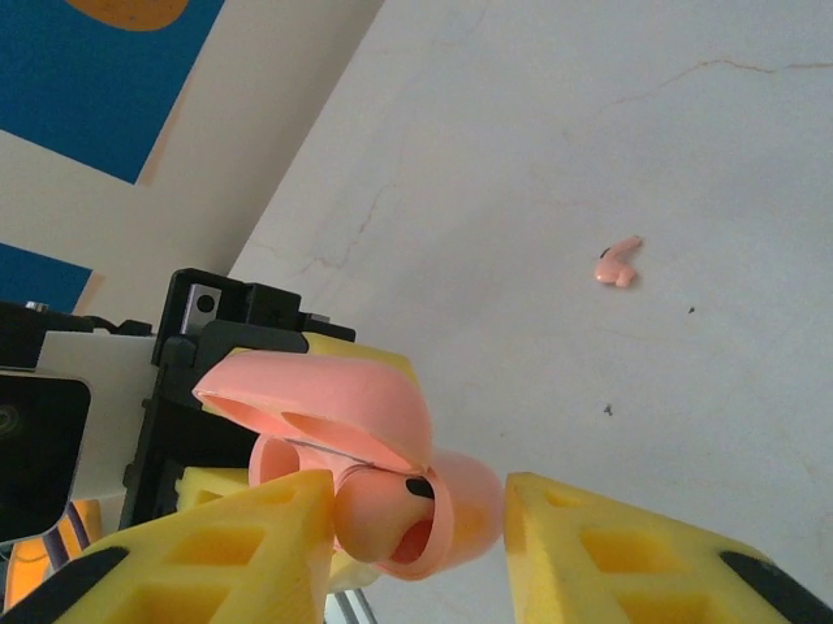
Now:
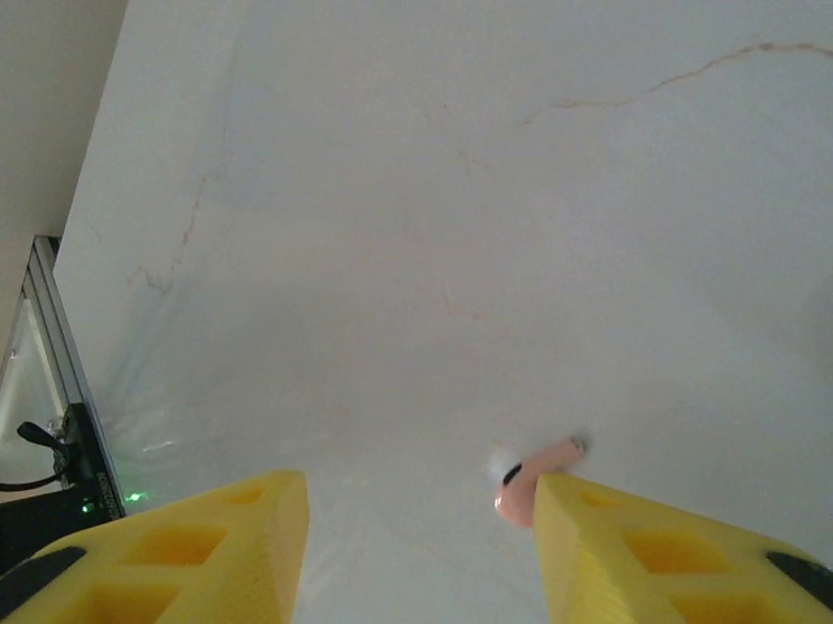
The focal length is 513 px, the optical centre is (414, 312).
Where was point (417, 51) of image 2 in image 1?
[536, 97]
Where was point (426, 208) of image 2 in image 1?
[544, 164]
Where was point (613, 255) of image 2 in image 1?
[647, 156]
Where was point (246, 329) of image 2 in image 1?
[413, 264]
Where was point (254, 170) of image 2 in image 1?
[424, 176]
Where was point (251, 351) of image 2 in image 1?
[417, 276]
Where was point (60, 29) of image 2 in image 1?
[267, 129]
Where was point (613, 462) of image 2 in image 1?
[656, 245]
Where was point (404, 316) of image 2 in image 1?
[531, 219]
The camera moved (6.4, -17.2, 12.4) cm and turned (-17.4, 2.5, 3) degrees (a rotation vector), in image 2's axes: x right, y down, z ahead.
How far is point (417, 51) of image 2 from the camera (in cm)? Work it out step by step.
In image 1: (536, 97)
Lens distortion: small
Without the rotation = (536, 97) rotated by (17.4, -2.5, -3) degrees = (517, -124)
Parallax in y = -124 - 51 = -175 px
Pixels from centre = -124 - 312 = -436 px
Depth = (focal length × move down - pixels from centre × move ahead) / parallax = (513 × (-17.2) - (-436) × 12.4) / (-175) = (-8823.6 - (-5406.4)) / (-175) = -3417.2 / (-175) = 19.5 cm
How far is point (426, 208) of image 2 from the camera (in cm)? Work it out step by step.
In image 1: (544, 164)
Lens distortion: small
Without the rotation = (544, 164) rotated by (17.4, -2.5, -3) degrees = (525, -32)
Parallax in y = -32 - 208 = -240 px
Pixels from centre = -32 - 312 = -344 px
Depth = (focal length × move down - pixels from centre × move ahead) / parallax = (513 × (-17.2) - (-344) × 12.4) / (-240) = (-8823.6 - (-4265.6)) / (-240) = -4558 / (-240) = 19.0 cm
